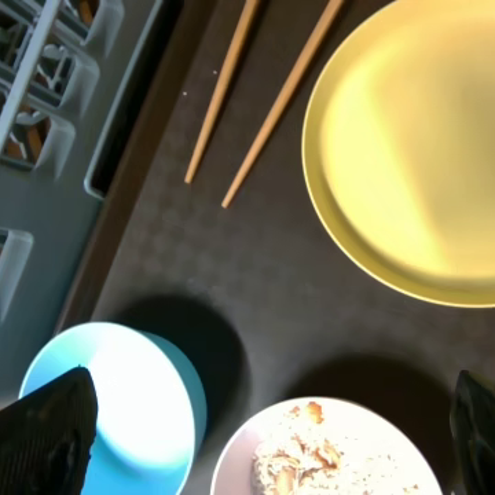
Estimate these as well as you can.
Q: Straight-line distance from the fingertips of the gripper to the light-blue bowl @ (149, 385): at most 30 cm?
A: Yes.
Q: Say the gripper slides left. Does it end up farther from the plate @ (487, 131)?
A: Yes.
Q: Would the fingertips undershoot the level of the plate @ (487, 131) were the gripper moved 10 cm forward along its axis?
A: Yes.
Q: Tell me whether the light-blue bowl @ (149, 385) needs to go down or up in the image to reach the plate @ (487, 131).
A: Up.
